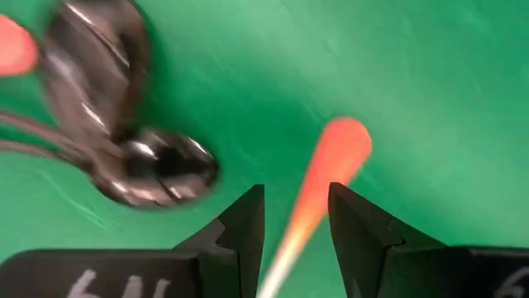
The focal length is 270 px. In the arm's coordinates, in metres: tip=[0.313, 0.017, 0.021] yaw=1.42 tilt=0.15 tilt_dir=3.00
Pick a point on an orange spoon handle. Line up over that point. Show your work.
Orange spoon handle: pixel (331, 161)
Spot straight below the gripper: (288, 176)
Error right in the picture ≈ 0.022 m
Error up in the picture ≈ 0.007 m
Picture right, in the arm's axes = (cos(yaw), sin(yaw)) = (cos(1.42), sin(1.42)) = (0.150, 0.989)
Picture up, in the arm's axes = (-sin(yaw), cos(yaw)) = (-0.989, 0.150)
Move = error right * picture right + error up * picture up = 0.022 * (0.150, 0.989) + 0.007 * (-0.989, 0.150) = (-0.004, 0.023) m
Target = tip + move = (0.313, 0.017) + (-0.004, 0.023) = (0.309, 0.040) m
Distance to move = sqrt((-0.004)^2 + 0.023^2) = 0.023 m
Lined up before moving (within 0.02 m)? 0.023 >= 0.02, so no
